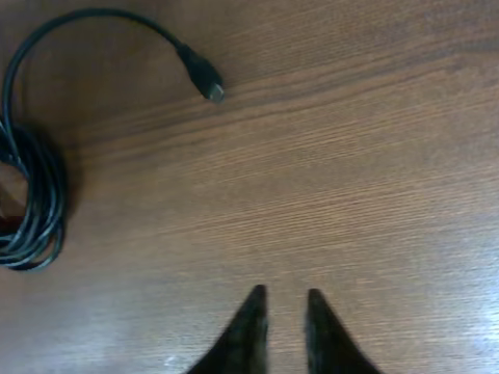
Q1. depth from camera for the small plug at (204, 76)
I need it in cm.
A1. 25

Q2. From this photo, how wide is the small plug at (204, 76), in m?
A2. 0.02

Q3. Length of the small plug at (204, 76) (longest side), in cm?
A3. 5

